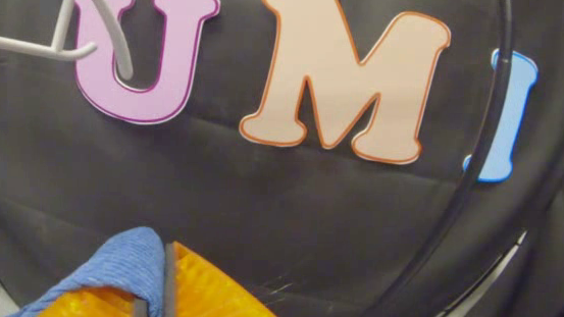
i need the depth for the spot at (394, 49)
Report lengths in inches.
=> ~20.1 inches
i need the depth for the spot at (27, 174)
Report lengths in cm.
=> ~53.6 centimetres
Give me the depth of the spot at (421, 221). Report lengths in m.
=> ~0.625 metres
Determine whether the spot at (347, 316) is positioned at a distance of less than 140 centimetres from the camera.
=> Yes
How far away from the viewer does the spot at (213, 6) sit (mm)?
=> ~473 millimetres
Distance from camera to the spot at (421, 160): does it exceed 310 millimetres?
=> Yes
